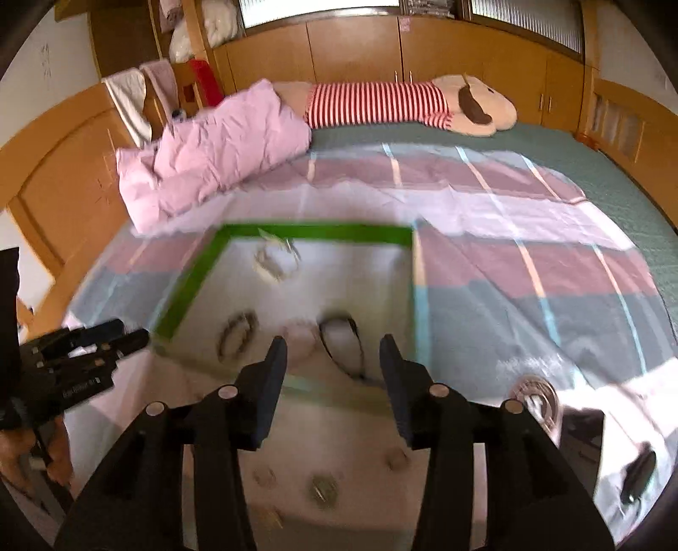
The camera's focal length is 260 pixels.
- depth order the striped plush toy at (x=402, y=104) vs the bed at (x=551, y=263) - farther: striped plush toy
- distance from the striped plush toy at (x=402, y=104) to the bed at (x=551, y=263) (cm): 75.3
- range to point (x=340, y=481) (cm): 19.0
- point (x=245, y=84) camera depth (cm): 92.1
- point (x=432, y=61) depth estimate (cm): 78.3
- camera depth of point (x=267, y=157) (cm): 60.1
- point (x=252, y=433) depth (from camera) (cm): 6.5
